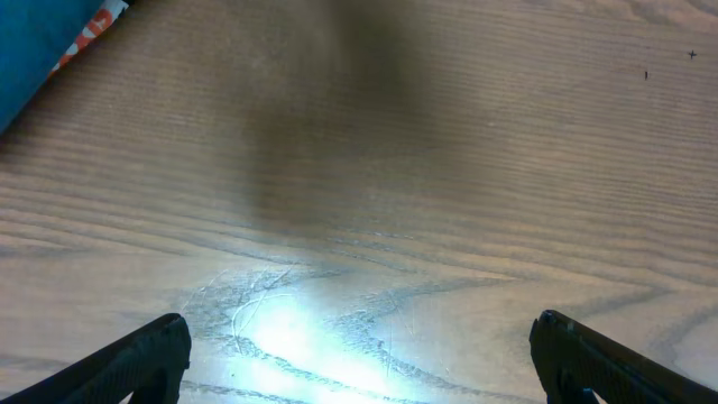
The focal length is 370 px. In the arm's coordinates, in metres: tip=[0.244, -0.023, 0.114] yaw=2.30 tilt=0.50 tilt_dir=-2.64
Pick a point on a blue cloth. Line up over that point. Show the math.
Blue cloth: at (40, 23)
Where the gripper would land: (333, 265)
Offset right in the image ≈ -0.131 m
Offset up in the image ≈ 0.112 m
Image right, in the arm's axes = (cos(yaw), sin(yaw)) = (cos(2.30), sin(2.30)) = (-0.666, 0.746)
Image up, in the arm's axes = (-sin(yaw), cos(yaw)) = (-0.746, -0.666)
Move = offset right × image right + offset up × image up = -0.131 × (-0.666, 0.746) + 0.112 × (-0.746, -0.666) = (0.004, -0.172) m
Goal = tip + move = (0.244, -0.023) + (0.004, -0.172) = (0.248, -0.195) m
Distance to move = √(0.004² + (-0.172)²) = 0.172 m
Already lined up (within 0.02 m)? 0.172 ≥ 0.02, so no
